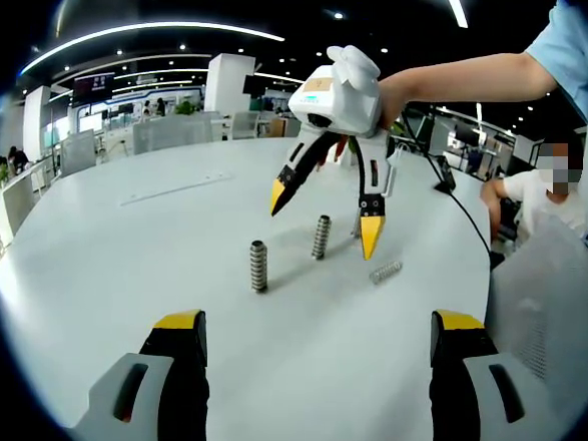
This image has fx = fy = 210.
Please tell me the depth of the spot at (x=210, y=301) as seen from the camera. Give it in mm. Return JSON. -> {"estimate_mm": 192}
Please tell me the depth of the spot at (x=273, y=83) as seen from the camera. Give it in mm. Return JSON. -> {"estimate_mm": 5419}
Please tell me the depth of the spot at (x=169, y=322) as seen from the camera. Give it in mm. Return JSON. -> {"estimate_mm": 83}
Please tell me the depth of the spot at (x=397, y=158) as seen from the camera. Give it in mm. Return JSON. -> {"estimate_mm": 1099}
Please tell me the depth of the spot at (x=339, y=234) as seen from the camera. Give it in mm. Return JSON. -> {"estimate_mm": 324}
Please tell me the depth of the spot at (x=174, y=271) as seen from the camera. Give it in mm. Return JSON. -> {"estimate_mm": 221}
